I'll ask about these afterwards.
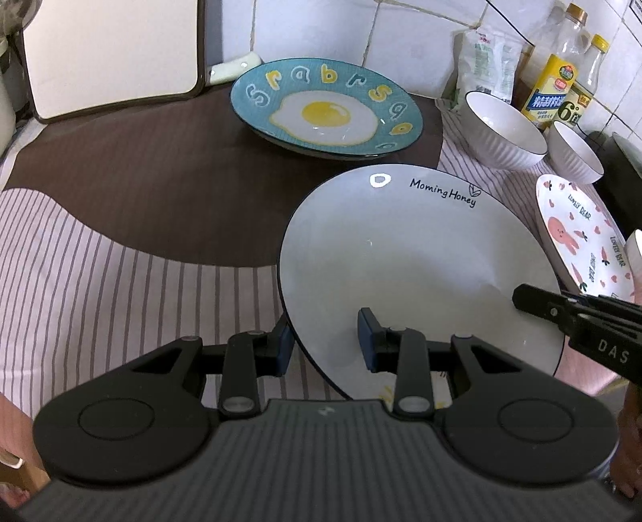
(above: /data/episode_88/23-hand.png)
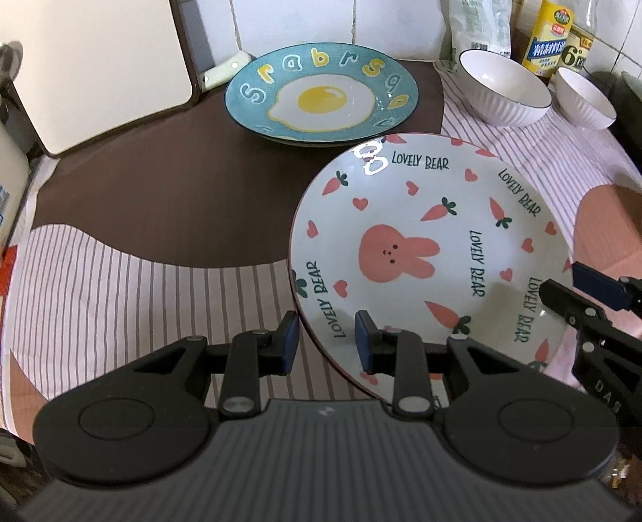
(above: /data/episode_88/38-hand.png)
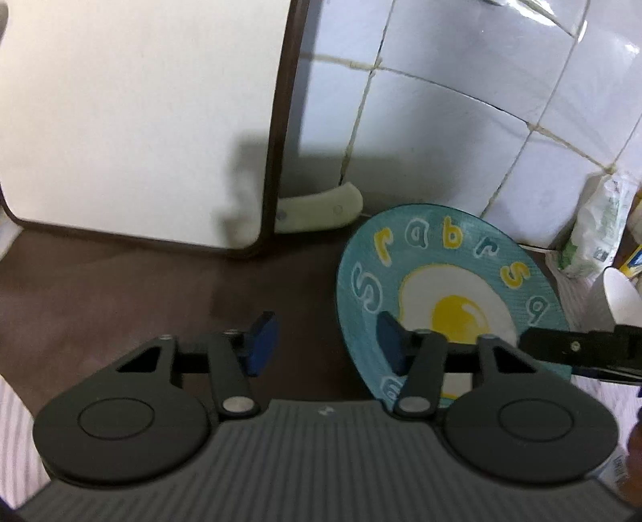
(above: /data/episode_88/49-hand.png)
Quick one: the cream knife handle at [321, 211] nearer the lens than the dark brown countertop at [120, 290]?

No.

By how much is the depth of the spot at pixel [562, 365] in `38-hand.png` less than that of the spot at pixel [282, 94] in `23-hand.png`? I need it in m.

0.114m.

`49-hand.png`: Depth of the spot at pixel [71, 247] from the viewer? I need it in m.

0.169m.

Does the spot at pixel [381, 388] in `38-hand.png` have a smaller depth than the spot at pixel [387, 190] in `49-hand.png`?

Yes.

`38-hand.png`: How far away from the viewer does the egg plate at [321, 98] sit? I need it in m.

0.291m.

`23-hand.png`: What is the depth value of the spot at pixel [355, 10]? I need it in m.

0.269m.

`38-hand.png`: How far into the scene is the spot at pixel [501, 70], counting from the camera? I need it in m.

0.270m.

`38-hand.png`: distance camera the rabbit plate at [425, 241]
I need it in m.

0.206m.

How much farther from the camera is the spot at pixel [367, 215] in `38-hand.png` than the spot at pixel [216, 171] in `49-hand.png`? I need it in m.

0.048m.

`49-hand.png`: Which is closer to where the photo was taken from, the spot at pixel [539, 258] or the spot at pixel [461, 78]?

The spot at pixel [461, 78].

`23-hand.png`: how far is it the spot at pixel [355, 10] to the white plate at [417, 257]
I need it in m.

0.293m.

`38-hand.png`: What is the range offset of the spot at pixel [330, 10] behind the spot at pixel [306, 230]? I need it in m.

0.093m.

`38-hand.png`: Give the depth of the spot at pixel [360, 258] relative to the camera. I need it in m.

0.195m.

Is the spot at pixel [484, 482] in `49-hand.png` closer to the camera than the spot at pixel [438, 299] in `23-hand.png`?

Yes.

